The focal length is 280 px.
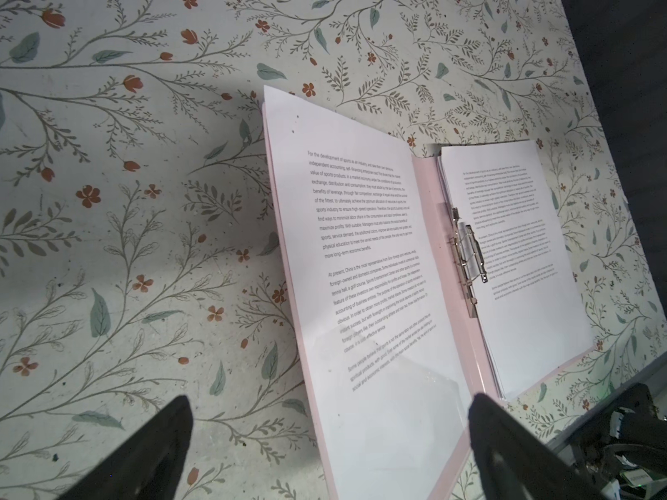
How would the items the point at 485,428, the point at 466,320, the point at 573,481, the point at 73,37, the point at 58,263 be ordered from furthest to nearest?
the point at 466,320 → the point at 73,37 → the point at 58,263 → the point at 485,428 → the point at 573,481

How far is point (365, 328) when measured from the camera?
0.713ft

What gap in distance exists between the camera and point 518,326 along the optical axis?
384 mm

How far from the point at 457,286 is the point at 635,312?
1.297ft

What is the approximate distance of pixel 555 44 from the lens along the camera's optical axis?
1.774 ft

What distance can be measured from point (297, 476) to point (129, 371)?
0.167m

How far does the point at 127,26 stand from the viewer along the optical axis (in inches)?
10.17

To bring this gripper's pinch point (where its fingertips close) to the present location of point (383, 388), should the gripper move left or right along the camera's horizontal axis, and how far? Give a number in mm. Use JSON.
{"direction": "right", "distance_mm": 41}

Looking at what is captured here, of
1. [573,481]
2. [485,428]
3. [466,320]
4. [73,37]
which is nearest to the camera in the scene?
[573,481]

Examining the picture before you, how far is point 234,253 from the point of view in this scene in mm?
262

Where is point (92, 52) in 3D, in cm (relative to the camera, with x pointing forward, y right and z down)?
(24.4, -21.3, -16.4)

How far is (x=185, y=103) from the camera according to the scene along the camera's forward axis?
26.7 cm

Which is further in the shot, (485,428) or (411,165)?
(411,165)

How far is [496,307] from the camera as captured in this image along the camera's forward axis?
373 mm

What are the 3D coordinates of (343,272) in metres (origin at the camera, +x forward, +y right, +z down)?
(0.212, 0.008, 0.016)

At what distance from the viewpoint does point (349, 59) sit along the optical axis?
1.148ft

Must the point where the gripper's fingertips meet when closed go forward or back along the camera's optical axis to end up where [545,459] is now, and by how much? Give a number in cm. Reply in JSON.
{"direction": "back", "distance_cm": 2.7}

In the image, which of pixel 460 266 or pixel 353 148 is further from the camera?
pixel 460 266

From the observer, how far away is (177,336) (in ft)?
0.770

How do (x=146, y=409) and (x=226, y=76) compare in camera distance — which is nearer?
(x=146, y=409)

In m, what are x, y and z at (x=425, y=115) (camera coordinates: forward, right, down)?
(0.383, 0.125, -0.171)

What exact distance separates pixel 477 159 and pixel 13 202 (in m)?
0.497

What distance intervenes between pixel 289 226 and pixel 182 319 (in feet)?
0.445

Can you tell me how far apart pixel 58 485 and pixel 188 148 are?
260 millimetres

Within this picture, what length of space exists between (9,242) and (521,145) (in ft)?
2.006

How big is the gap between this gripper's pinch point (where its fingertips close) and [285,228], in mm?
109

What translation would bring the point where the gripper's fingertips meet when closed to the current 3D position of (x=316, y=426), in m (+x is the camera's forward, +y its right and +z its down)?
(0.075, -0.008, 0.048)
